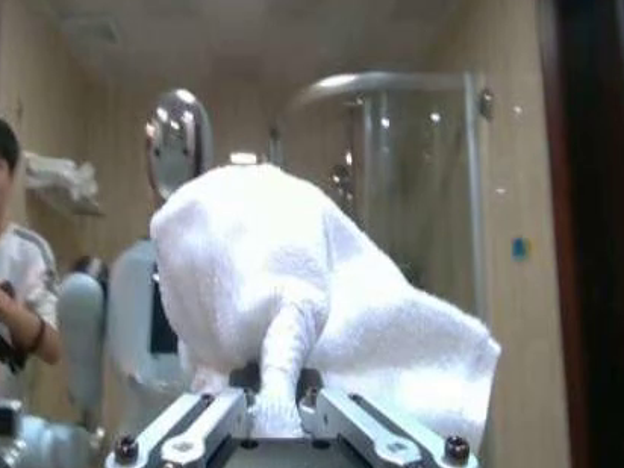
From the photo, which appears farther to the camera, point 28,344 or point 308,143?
point 308,143

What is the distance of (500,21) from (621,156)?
0.692 m

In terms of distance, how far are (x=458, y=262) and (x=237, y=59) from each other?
136.7 centimetres

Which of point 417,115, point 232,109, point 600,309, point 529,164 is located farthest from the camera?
point 232,109

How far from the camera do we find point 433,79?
86.09 inches

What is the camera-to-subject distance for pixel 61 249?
231.6 centimetres

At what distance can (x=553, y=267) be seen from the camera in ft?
5.494

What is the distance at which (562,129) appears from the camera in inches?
63.51

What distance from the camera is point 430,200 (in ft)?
7.373

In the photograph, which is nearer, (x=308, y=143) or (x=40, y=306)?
(x=40, y=306)

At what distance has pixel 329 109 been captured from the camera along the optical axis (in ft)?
7.423

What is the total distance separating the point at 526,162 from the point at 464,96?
47.8cm

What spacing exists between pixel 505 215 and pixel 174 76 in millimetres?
1808

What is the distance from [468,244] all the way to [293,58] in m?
1.179

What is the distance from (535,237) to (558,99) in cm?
35.5

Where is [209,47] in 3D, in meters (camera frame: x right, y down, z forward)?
(-0.537, -0.732, 2.493)

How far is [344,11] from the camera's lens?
2351mm

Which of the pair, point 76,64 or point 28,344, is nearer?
point 28,344

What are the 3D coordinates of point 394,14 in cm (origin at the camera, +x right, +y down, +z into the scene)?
(38.6, -79.6, 240.7)

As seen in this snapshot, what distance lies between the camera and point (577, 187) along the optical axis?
1598mm

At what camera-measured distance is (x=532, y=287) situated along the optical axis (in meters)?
1.781

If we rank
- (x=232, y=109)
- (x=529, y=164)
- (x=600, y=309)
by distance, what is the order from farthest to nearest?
(x=232, y=109) > (x=529, y=164) > (x=600, y=309)

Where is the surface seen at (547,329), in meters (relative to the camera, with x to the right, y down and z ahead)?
(0.751, 0.229, 1.697)
